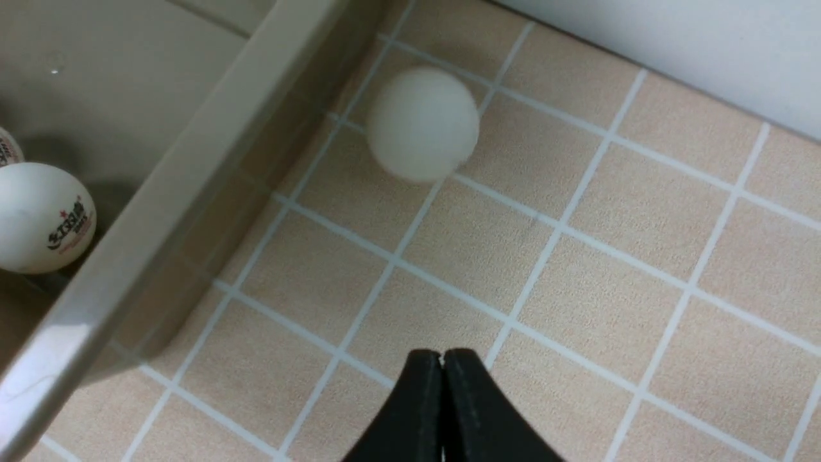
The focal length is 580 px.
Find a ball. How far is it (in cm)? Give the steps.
Location: (423, 138)
Endpoints: (398, 176), (449, 74)
Apparent span = √((449 - 398)² + (176 - 74)²) = 114 px
Actual span ≈ 4.4 cm
Depth = focal length · actual span / apparent span = 580 · 4.4 / 114 = 22.4 cm
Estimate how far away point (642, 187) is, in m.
0.206
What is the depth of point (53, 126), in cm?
23.7
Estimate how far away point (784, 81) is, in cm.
19.6
